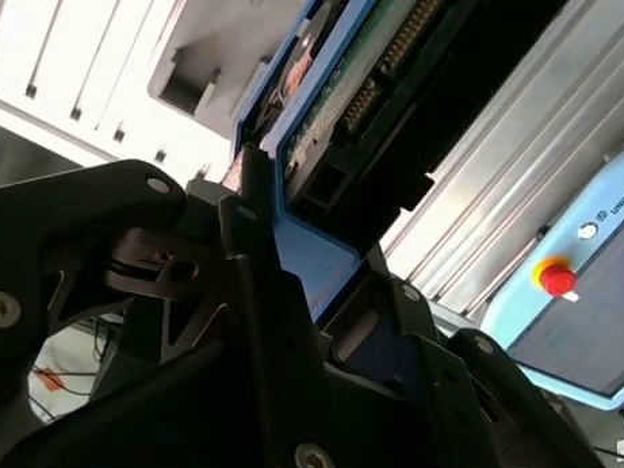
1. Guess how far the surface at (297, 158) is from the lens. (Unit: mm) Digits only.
145
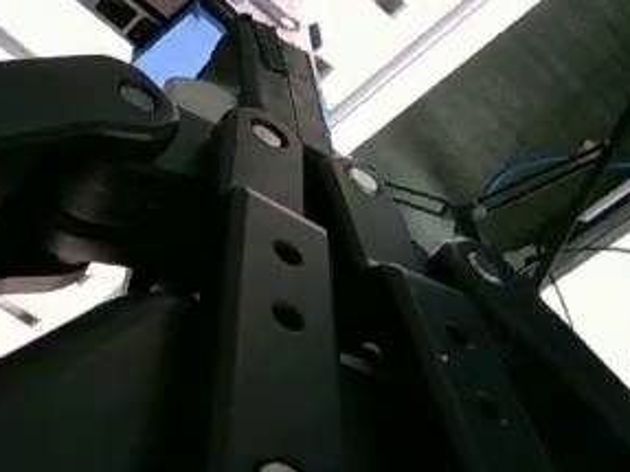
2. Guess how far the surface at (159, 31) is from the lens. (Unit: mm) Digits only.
176
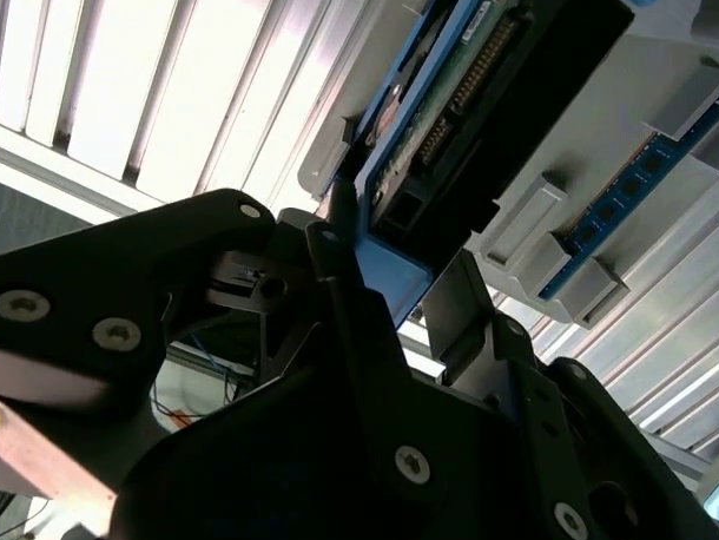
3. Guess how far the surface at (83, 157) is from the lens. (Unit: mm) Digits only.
266
